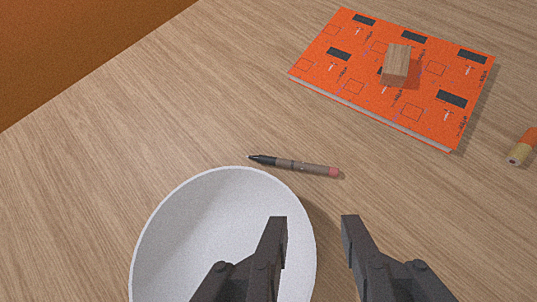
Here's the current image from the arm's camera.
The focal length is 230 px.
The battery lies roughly 0.27 m from the fingertips.
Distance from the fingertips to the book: 0.25 m.
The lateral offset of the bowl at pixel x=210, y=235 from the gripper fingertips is 0.11 m left.
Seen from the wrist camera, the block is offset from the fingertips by 0.10 m right.
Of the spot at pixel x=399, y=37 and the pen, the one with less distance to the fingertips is the pen.
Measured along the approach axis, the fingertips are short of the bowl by 0.10 m.
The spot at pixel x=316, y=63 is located 0.25 m from the end effector's fingertips.
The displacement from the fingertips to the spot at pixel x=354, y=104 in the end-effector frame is 0.06 m right, 0.06 m up and 0.18 m forward.
